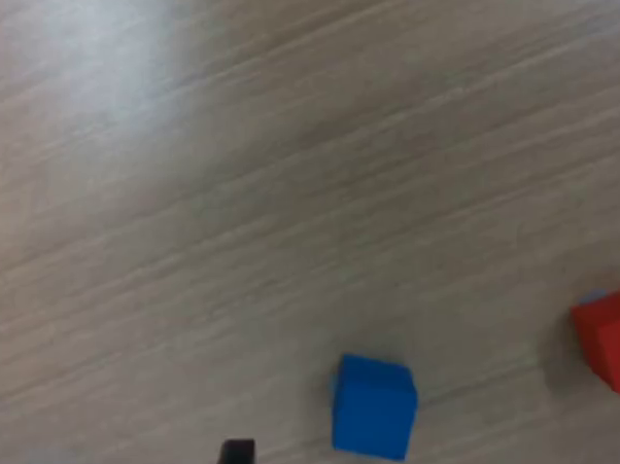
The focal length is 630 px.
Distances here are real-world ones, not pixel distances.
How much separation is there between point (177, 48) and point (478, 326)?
0.488 ft

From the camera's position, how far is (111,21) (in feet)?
0.727

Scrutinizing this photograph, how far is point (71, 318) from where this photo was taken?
240 millimetres

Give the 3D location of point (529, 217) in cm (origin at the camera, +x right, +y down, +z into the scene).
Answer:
(7.9, -0.5, 22.9)

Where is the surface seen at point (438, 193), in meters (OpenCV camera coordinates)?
(0.046, -0.014, 0.228)

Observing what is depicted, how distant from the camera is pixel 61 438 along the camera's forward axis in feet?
0.816

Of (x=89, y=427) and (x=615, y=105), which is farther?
(x=89, y=427)

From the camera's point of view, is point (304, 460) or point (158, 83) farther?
point (304, 460)

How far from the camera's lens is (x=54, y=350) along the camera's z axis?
243 millimetres

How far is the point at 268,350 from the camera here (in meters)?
0.240

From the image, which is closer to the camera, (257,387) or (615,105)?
(615,105)

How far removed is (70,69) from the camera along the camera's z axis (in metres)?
0.225

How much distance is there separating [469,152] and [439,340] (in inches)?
2.77

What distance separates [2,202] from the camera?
23.4cm

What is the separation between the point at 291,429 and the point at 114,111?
137mm

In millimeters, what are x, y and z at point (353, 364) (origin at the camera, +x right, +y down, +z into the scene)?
(16, 49, 231)

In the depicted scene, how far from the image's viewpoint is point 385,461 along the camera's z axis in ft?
0.808

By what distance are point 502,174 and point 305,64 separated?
8.0 centimetres

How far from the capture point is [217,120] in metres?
0.226

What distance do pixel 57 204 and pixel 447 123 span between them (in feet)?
0.475

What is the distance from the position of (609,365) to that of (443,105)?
0.341 ft
